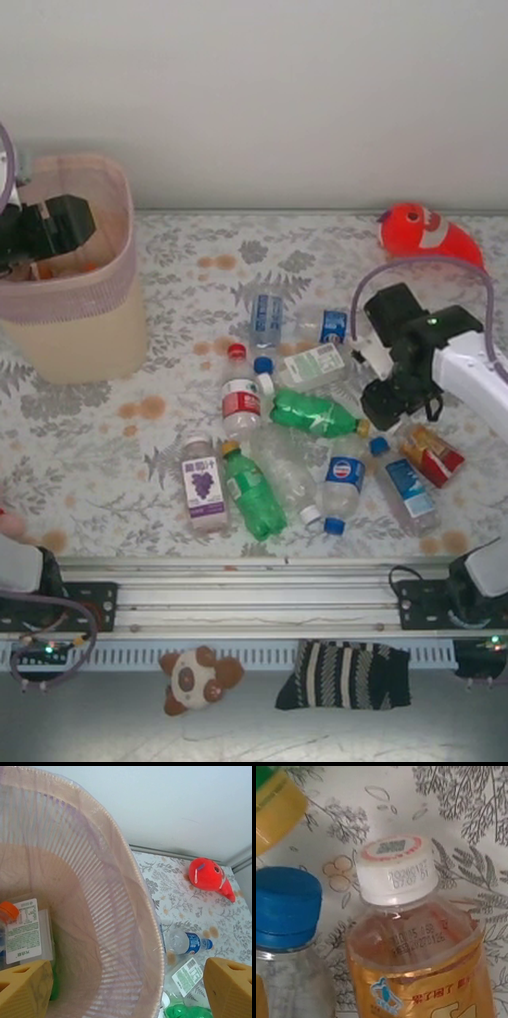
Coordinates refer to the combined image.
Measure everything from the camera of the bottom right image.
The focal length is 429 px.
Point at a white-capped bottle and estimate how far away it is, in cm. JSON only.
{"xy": [414, 980], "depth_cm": 15.2}
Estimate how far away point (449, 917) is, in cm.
16.6
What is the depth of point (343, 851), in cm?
19.2
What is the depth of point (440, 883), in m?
0.205
